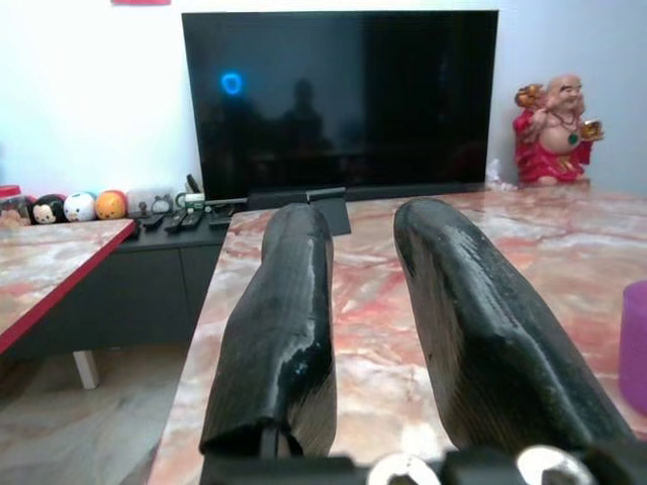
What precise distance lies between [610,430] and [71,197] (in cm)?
171.5

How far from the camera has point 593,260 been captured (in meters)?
0.568

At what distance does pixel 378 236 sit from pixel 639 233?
1.393ft

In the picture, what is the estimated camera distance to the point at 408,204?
100 millimetres

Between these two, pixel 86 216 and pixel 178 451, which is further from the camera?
pixel 86 216

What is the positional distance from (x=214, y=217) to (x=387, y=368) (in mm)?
1181

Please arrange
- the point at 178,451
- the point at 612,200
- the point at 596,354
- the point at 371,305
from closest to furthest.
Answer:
the point at 178,451
the point at 596,354
the point at 371,305
the point at 612,200

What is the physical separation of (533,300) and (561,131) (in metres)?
1.699

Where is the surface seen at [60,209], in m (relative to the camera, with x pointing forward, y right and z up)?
(1.472, -0.970, 0.094)

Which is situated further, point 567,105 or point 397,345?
point 567,105

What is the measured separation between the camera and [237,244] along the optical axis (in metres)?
0.721

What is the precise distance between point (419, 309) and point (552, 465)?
0.039 meters

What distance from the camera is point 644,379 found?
0.290 meters

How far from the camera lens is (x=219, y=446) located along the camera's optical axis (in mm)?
74

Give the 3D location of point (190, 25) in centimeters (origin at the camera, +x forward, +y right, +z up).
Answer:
(130.1, -43.5, 67.6)

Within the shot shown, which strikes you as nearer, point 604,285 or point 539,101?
point 604,285

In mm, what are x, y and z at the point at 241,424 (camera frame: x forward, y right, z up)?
(72, -15, -34)

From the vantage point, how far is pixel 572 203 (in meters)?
0.865

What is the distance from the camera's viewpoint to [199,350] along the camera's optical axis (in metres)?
0.408

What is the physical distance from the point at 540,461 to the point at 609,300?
0.473 meters

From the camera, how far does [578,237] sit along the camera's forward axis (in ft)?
2.145

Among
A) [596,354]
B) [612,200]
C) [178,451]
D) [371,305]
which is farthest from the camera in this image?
[612,200]

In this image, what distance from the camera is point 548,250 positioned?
0.612m
